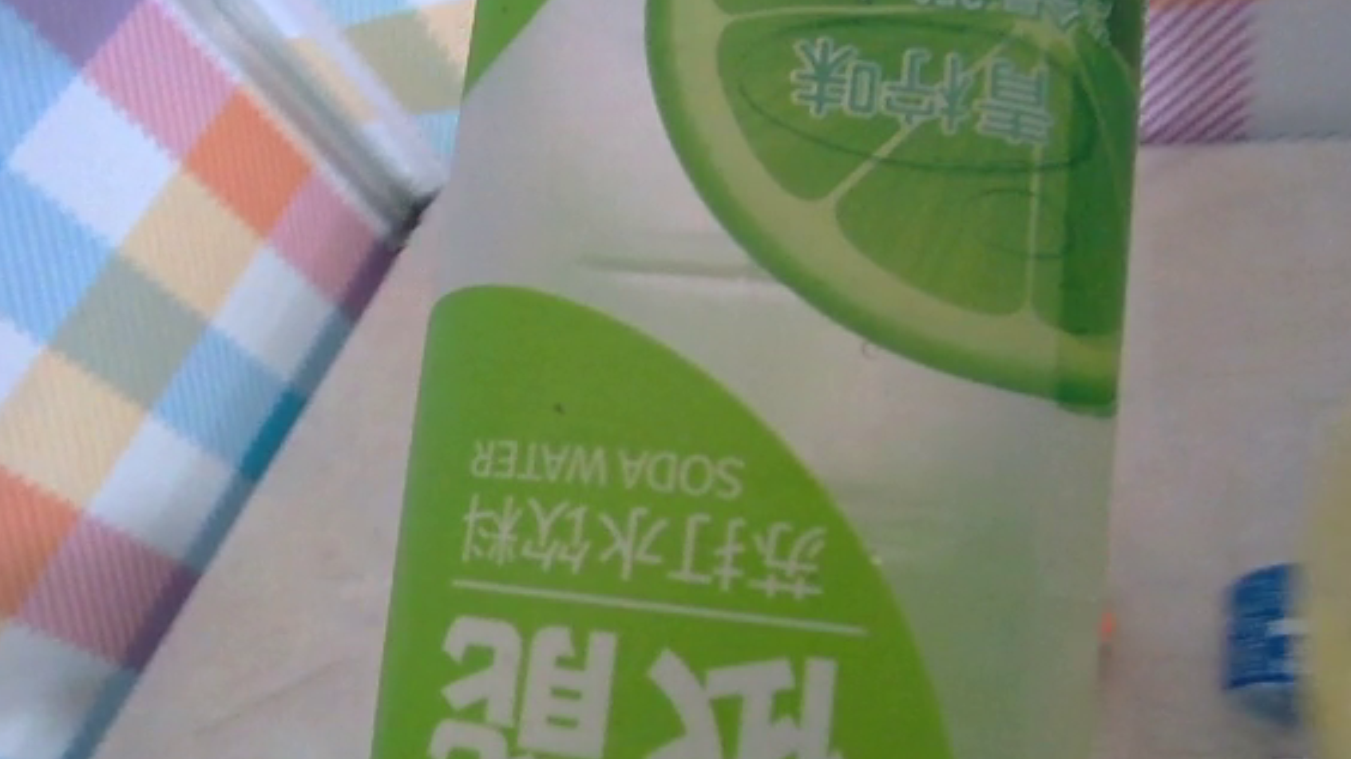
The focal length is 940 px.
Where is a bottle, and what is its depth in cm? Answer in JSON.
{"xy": [729, 757], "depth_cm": 5.6}
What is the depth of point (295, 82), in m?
0.782
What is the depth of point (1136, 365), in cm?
47.3
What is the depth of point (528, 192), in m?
0.065
